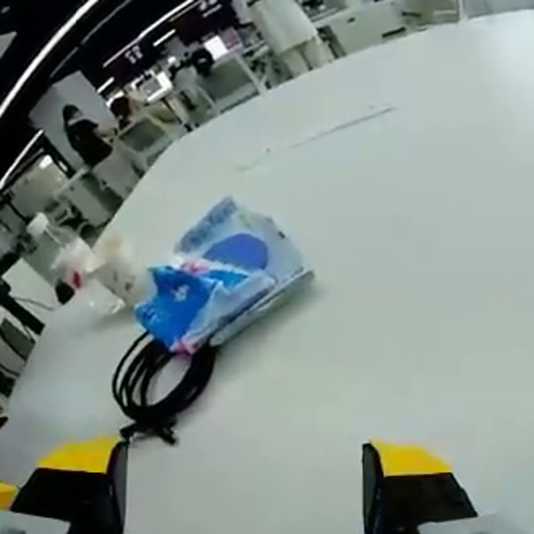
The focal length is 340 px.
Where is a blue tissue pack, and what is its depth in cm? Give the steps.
Position in the image: (238, 264)
Edge pixels: (155, 337), (278, 226)
Size in the image = √((278 - 155)² + (337 - 226)²) = 166 px
Physical size ≈ 16.8 cm
Depth = focal length · physical size / size in the image = 340 · 16.8 / 166 = 34.4 cm
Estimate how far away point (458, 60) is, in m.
0.445
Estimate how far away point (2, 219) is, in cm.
437.5
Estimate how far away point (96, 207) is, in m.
3.960
